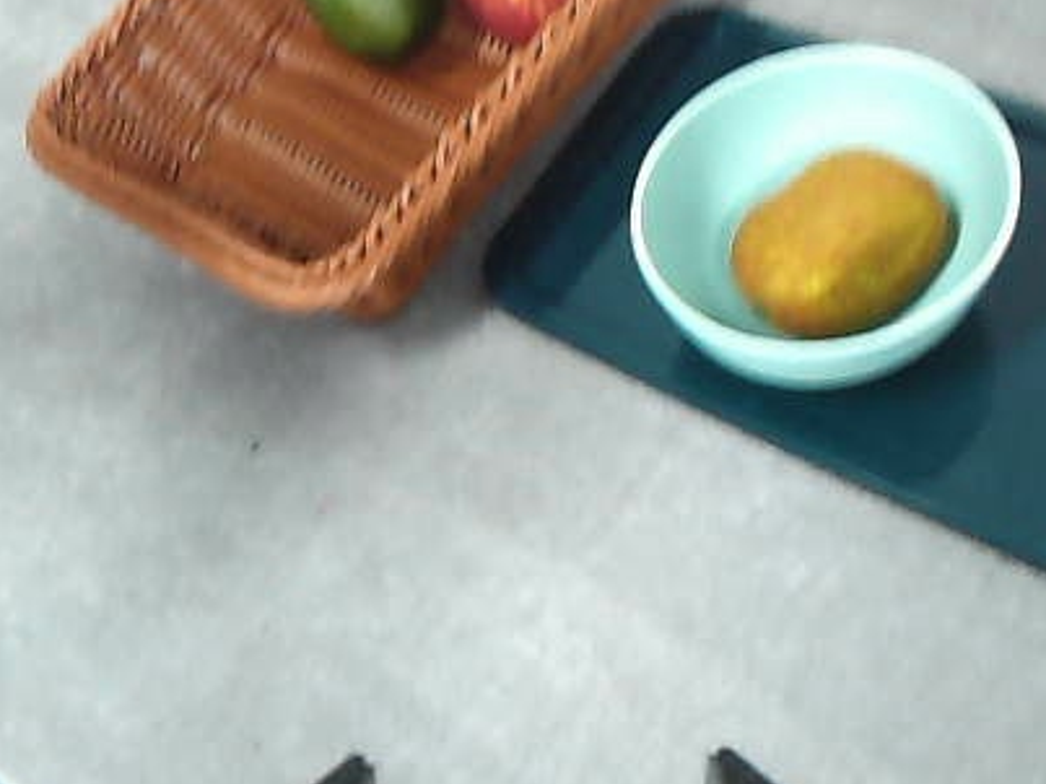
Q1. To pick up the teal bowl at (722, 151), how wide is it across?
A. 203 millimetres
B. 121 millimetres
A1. B. 121 millimetres

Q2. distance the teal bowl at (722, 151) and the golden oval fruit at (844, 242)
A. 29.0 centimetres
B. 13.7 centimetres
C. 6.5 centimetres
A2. C. 6.5 centimetres

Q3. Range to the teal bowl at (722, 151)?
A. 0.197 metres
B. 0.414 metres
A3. B. 0.414 metres

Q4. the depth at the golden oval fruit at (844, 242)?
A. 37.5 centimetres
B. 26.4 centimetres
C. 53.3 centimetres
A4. A. 37.5 centimetres

